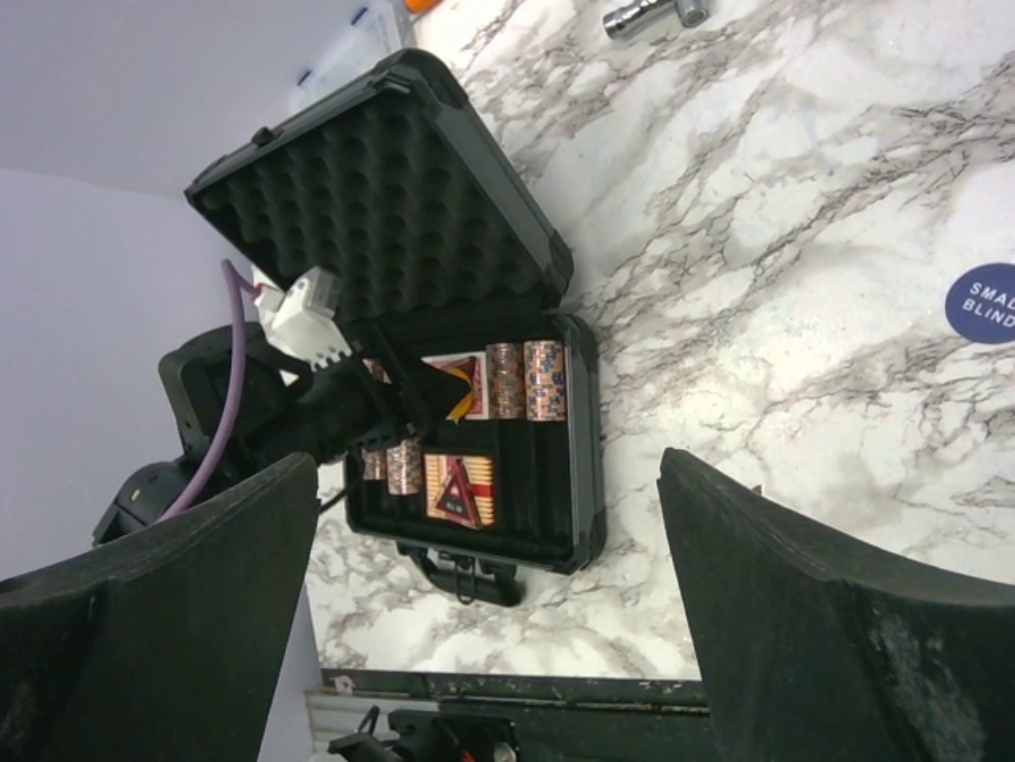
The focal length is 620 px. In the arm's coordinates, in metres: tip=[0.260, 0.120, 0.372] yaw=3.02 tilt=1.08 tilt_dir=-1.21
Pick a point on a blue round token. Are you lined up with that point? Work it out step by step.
Blue round token: at (984, 300)
Spot straight below the gripper: (851, 420)
Offset right in the image ≈ 0.076 m
Offset up in the image ≈ 0.073 m
Image right, in the arm's axes = (cos(yaw), sin(yaw)) = (cos(3.02), sin(3.02)) = (-0.993, 0.121)
Image up, in the arm's axes = (-sin(yaw), cos(yaw)) = (-0.121, -0.993)
Move = offset right * image right + offset up * image up = 0.076 * (-0.993, 0.121) + 0.073 * (-0.121, -0.993) = (-0.084, -0.063) m
Target = tip + move = (0.260, 0.120) + (-0.084, -0.063) = (0.176, 0.057) m
Length of the move = sqrt((-0.084)^2 + (-0.063)^2) = 0.105 m
Lined up (within 0.02 m)? 0.105 >= 0.02, so no
